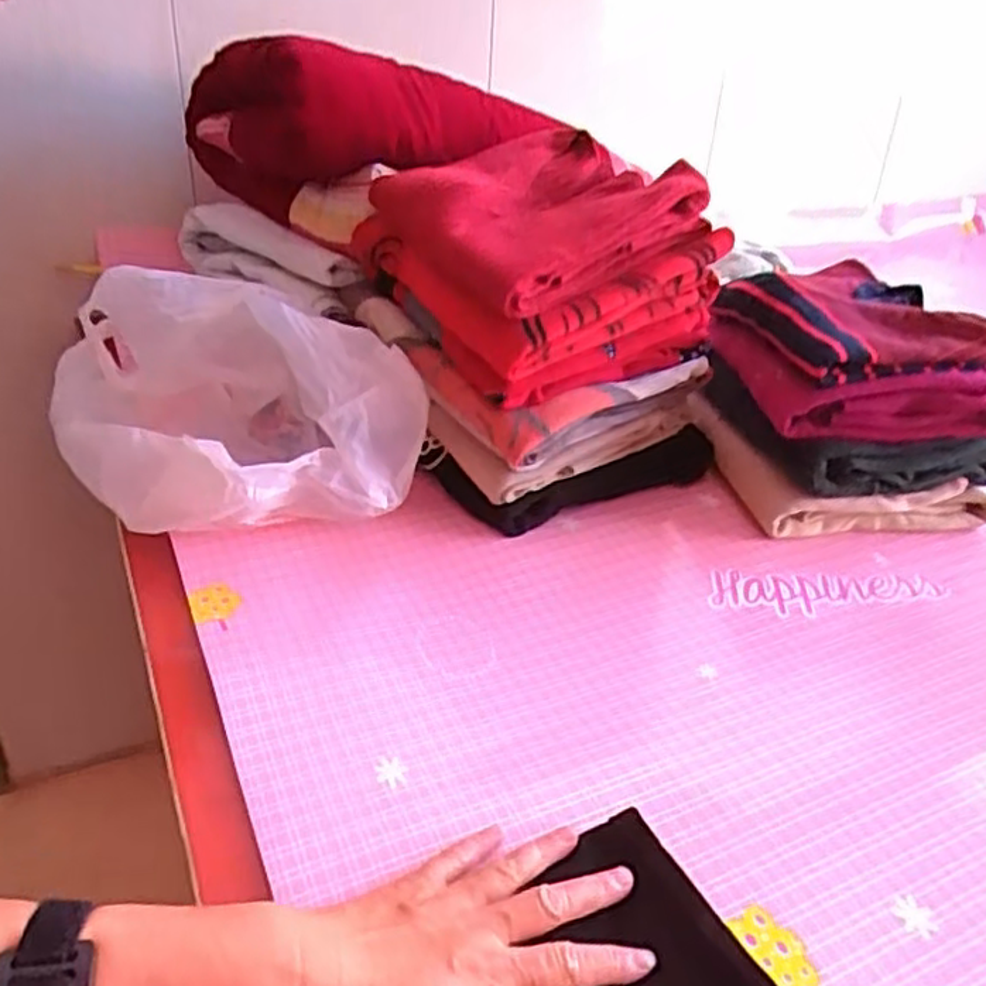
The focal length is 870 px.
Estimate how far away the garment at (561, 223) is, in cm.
72.4
